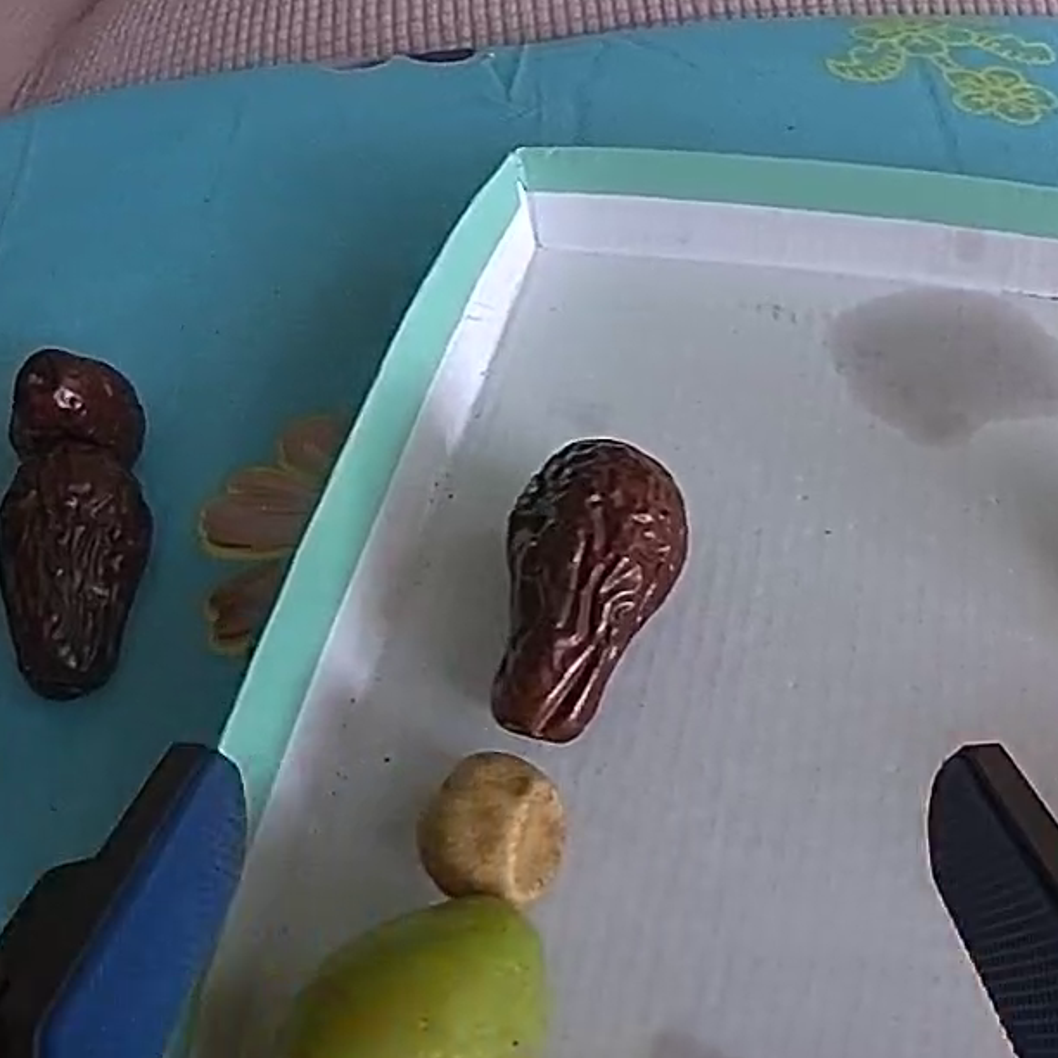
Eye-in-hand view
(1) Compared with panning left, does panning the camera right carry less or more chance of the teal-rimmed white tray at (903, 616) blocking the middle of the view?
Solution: More.
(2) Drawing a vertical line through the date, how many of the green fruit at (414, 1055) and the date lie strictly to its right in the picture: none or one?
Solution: None.
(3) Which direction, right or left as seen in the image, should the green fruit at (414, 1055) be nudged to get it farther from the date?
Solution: Left.
